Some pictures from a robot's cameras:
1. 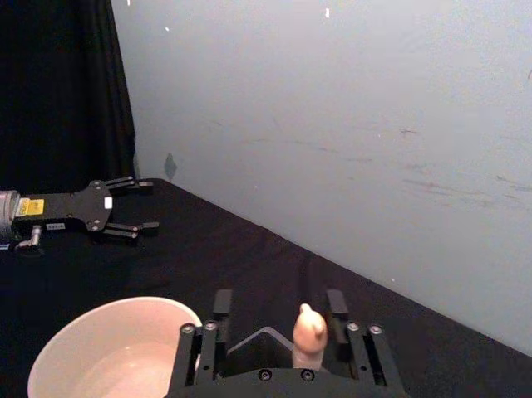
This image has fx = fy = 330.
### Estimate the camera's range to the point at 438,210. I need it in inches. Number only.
15.3

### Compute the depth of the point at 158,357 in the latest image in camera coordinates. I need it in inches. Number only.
12.7

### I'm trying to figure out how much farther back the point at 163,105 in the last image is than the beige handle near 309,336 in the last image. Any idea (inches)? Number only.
25.2

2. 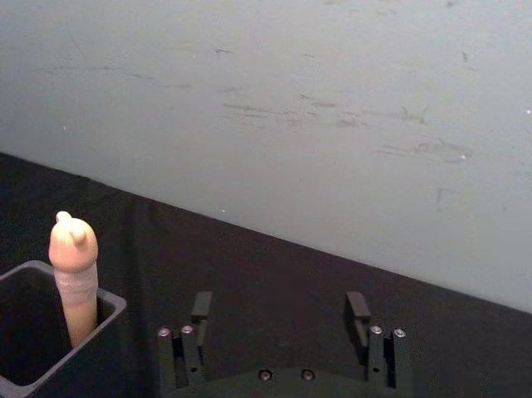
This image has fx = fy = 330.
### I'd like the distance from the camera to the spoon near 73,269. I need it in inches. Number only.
5.0

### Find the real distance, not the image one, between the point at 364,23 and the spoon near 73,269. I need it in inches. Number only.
12.3

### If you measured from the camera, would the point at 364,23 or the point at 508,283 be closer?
point at 364,23

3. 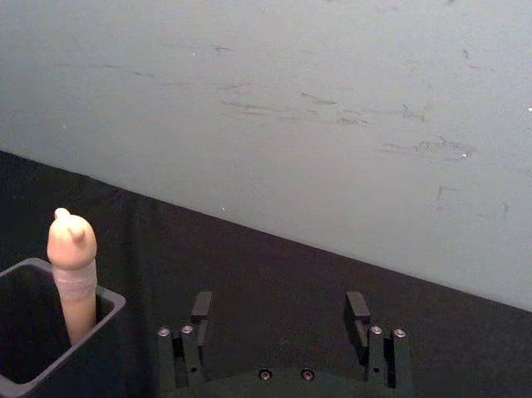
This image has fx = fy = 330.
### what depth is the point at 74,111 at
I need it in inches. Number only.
19.3

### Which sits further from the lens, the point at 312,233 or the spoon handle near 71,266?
point at 312,233

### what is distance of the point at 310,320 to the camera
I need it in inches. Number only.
12.6

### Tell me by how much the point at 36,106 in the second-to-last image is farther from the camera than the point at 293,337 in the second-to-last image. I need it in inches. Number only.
8.3

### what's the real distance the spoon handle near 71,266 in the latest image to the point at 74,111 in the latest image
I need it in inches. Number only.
17.7

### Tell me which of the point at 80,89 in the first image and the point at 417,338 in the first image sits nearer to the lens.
point at 417,338 in the first image

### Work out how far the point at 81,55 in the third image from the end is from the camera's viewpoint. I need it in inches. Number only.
34.3

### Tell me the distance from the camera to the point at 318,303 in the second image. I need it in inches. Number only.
13.3

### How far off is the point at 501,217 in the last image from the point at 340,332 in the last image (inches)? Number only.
7.9

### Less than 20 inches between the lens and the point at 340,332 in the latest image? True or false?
true

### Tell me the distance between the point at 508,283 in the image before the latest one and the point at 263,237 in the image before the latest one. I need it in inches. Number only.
11.0

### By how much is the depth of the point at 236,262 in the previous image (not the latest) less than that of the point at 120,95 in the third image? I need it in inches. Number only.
2.7

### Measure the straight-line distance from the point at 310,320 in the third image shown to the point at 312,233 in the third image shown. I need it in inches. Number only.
4.9

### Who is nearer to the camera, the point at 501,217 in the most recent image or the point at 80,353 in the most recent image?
point at 80,353 in the most recent image

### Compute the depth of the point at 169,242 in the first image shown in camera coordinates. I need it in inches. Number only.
22.8

